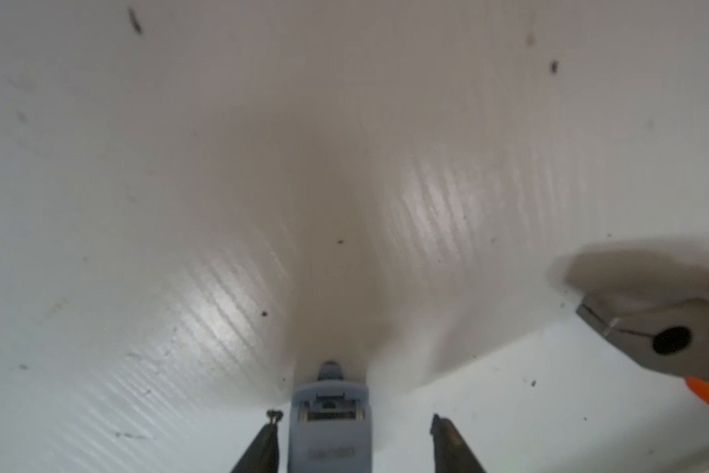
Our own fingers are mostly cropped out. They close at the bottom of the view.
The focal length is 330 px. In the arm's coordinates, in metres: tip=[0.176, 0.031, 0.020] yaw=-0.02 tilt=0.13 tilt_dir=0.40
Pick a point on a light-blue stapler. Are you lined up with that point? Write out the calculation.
Light-blue stapler: at (329, 452)
Going straight down, the gripper lands at: (353, 443)
Gap right in the picture: about -0.007 m
Gap up in the picture: about 0.005 m, ignoring height (the point only appears below the landing spot because of the viewpoint)
Picture right, in the arm's axes = (cos(yaw), sin(yaw)) = (cos(-0.02), sin(-0.02)) = (1.000, -0.020)
Picture up, in the arm's axes = (-sin(yaw), cos(yaw)) = (0.020, 1.000)
Move = gap right * picture right + gap up * picture up = -0.007 * (1.000, -0.020) + 0.005 * (0.020, 1.000) = (-0.007, 0.005) m
New position = tip + move = (0.176, 0.031) + (-0.007, 0.005) = (0.169, 0.036) m
Distance to move = sqrt((-0.007)^2 + 0.005^2) = 0.009 m
Lined up (within 0.02 m)? 0.009 < 0.02, so yes
